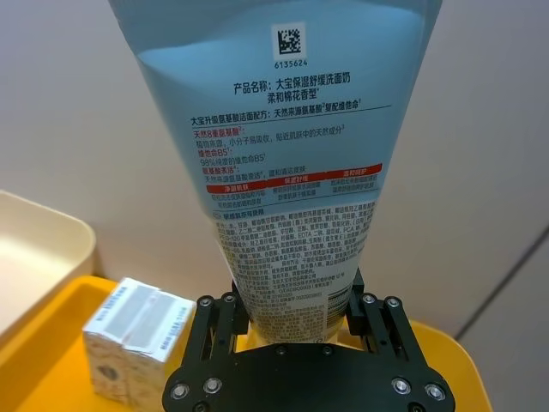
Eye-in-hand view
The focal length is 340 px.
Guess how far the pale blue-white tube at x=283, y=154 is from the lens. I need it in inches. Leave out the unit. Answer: 3.6
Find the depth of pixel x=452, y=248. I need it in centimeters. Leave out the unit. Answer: 28.5
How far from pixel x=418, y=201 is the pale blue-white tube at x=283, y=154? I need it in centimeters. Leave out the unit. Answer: 21.3
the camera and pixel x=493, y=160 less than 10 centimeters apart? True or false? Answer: False
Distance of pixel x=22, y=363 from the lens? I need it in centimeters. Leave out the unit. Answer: 28.0
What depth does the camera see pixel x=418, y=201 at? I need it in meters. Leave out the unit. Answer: 0.272
